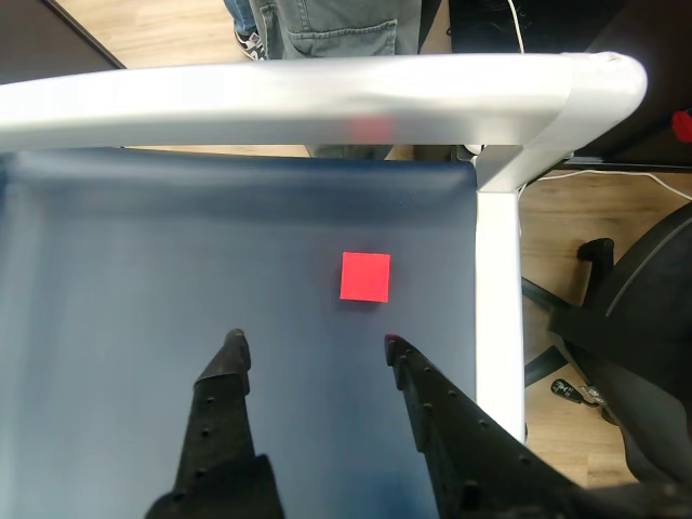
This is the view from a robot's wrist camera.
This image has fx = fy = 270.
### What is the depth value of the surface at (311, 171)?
0.227 m.

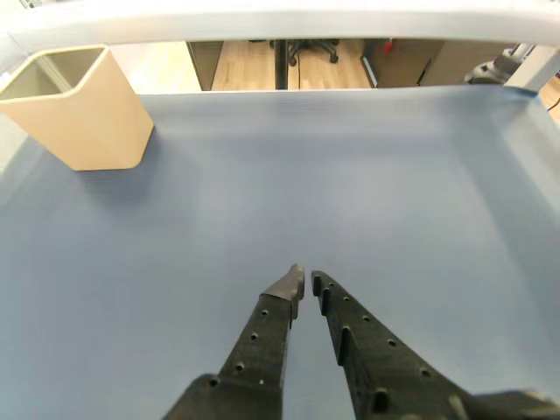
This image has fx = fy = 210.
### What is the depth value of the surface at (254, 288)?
0.247 m.

